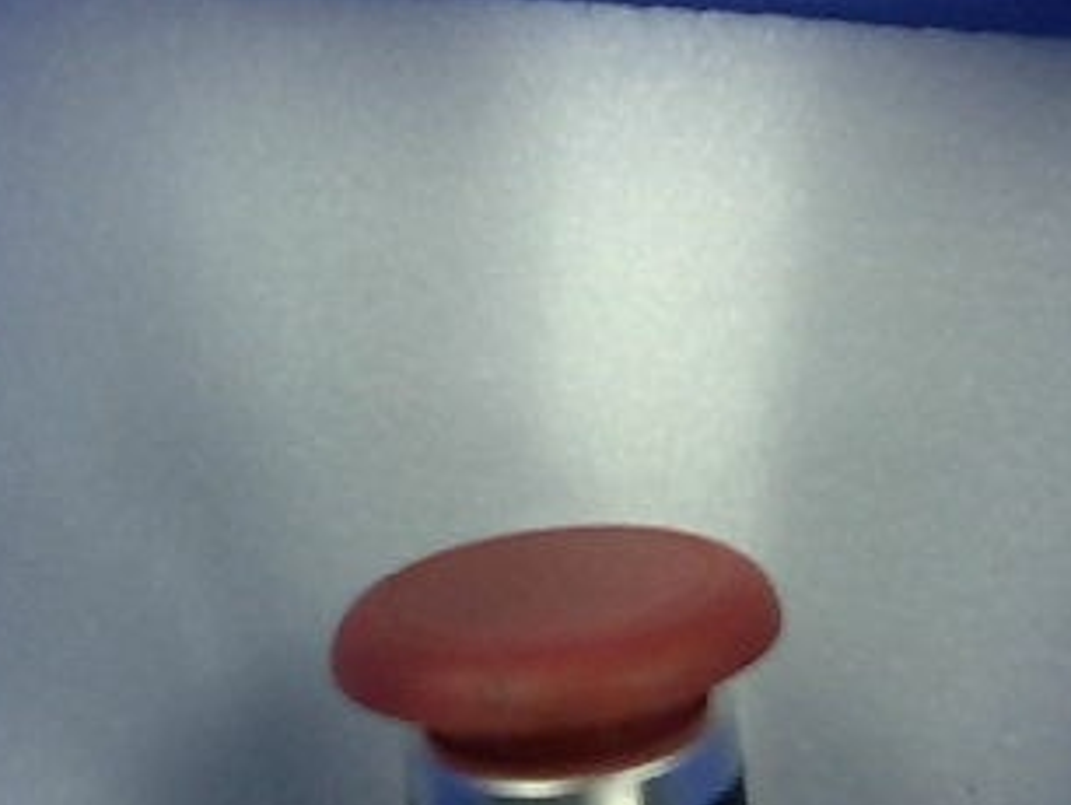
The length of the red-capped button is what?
3.7 centimetres
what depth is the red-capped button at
13.2 centimetres
